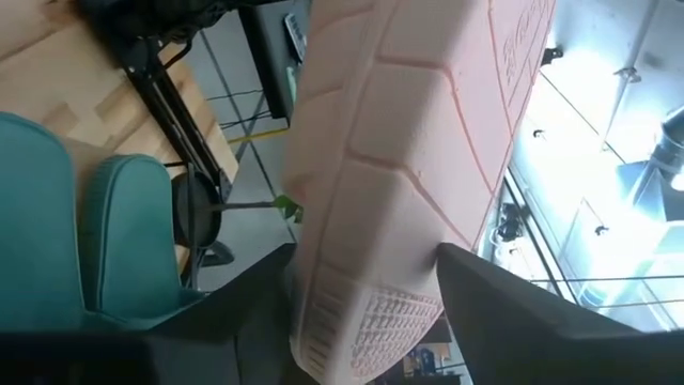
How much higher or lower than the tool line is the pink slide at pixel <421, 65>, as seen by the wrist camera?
Target offset 56 mm up.

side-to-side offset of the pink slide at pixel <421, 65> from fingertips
8 mm to the right or so.

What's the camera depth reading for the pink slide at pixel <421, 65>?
The pink slide at pixel <421, 65> sits about 77 mm away.

